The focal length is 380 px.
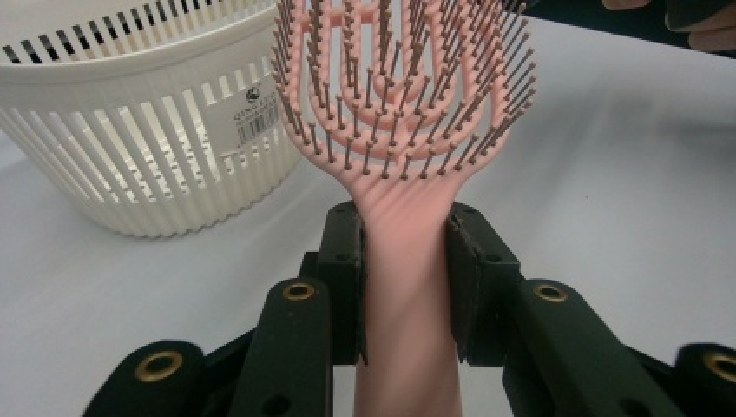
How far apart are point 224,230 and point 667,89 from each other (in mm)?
381

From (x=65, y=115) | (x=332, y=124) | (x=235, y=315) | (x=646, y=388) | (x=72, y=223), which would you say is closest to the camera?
(x=646, y=388)

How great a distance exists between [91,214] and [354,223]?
0.178m

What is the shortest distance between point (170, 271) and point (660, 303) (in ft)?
0.816

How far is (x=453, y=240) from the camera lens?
0.090 meters

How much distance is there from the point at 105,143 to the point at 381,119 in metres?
0.130

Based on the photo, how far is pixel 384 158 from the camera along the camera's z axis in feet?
0.296

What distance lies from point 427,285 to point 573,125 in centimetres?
26.0

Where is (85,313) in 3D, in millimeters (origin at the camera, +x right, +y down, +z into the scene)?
(-135, 50, 178)

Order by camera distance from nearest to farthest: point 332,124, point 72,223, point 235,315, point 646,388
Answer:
point 646,388
point 332,124
point 235,315
point 72,223

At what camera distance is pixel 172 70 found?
0.477 feet

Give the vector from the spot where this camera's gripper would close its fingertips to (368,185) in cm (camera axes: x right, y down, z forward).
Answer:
(-0.9, -1.3, -2.2)

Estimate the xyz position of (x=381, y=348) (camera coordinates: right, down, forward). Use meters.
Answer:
(0.003, 0.032, 0.086)

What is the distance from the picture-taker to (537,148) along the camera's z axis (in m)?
0.269

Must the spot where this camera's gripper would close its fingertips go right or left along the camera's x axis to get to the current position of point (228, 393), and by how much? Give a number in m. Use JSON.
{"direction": "left", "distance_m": 0.034}

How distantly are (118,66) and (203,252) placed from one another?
101 mm

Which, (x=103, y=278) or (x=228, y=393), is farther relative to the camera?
(x=103, y=278)

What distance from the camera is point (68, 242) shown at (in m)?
0.207

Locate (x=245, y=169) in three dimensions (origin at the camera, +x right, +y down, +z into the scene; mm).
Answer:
(-65, -21, 201)

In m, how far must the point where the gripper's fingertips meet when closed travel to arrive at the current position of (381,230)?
0.023

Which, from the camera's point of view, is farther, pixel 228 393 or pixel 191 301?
pixel 191 301

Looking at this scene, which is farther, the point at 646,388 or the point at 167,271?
the point at 167,271

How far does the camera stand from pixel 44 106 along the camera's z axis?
14.1 centimetres

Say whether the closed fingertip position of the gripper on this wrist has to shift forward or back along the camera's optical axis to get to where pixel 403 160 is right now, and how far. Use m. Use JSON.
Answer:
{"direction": "back", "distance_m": 0.024}

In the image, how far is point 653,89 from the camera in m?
0.328

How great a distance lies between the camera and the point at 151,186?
176mm

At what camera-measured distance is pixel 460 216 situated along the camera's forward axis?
9.6 cm
